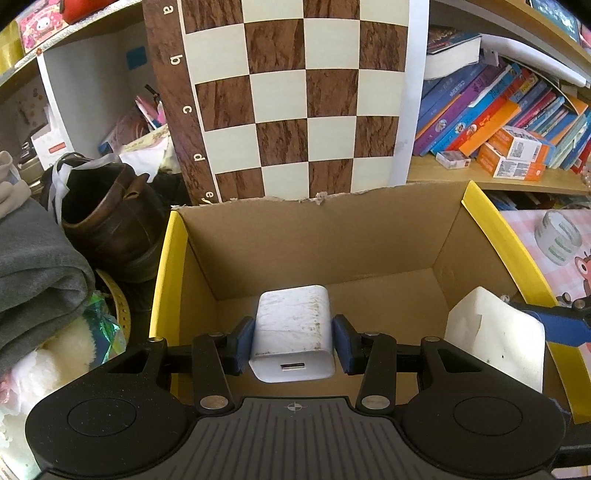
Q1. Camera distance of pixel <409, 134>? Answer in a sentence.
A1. The distance between the camera and pixel <409, 134> comes out to 25.9 centimeters.

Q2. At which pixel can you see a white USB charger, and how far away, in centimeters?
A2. <292, 332>, 13.1 centimeters

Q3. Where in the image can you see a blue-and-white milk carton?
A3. I don't see the blue-and-white milk carton anywhere in the frame.

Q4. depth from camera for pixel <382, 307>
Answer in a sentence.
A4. The distance between the camera and pixel <382, 307> comes out to 25.5 centimeters.

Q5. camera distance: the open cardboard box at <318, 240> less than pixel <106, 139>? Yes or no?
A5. yes

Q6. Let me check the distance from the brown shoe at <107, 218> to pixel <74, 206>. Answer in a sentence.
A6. Between the brown shoe at <107, 218> and pixel <74, 206>, the distance is 5.5 centimeters.

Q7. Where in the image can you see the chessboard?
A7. <296, 96>

